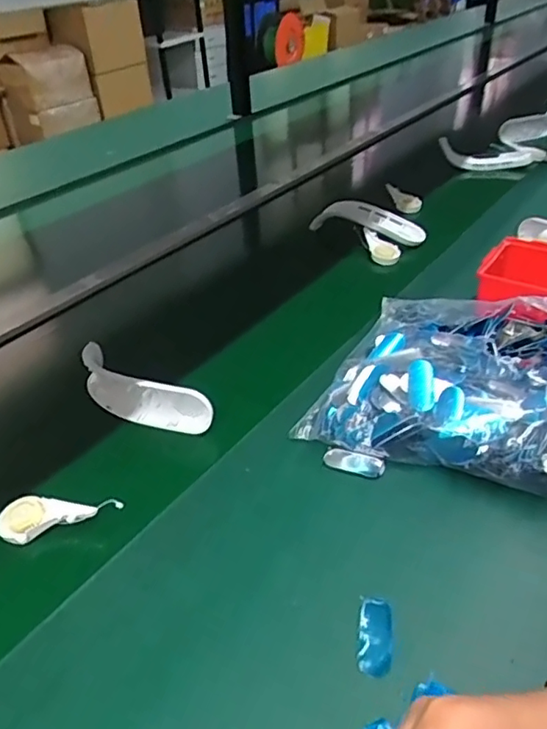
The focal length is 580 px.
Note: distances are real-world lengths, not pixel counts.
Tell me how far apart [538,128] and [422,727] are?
146.9 cm

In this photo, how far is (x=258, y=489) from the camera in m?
0.55

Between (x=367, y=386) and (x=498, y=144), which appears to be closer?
(x=367, y=386)

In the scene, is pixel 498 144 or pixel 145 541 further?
pixel 498 144

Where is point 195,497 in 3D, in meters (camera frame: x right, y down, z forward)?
(-0.072, 0.123, 0.532)

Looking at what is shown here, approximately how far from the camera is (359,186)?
2.57 metres

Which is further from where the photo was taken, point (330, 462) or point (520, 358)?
point (520, 358)

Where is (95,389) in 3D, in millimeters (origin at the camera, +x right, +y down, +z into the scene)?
(-209, 30, 678)

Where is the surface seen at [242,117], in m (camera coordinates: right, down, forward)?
(-0.082, -0.666, 1.560)

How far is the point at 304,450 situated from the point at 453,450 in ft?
0.47

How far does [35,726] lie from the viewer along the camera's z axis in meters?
0.39

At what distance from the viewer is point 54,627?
1.405ft

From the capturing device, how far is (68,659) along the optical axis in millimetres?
417

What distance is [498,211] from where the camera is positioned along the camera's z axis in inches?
41.71

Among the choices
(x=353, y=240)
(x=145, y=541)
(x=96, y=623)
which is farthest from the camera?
(x=353, y=240)

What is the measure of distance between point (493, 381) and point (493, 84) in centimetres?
183.9

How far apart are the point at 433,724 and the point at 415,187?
2454mm

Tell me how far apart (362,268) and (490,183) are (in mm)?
476

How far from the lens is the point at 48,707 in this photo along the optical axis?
1.293ft

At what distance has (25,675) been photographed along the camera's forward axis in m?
0.40

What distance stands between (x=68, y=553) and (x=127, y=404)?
0.18m

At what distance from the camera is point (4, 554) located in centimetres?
51.0

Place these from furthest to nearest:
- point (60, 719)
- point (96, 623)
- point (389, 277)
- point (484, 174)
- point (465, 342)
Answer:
point (484, 174)
point (389, 277)
point (465, 342)
point (96, 623)
point (60, 719)
